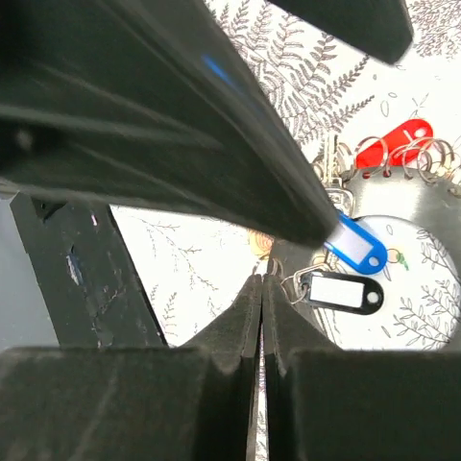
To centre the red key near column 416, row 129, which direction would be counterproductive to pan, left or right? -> left
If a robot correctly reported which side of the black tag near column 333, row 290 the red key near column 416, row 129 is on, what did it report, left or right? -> right
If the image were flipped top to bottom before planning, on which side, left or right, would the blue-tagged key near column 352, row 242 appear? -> right
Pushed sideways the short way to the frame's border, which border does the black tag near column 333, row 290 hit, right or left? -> right
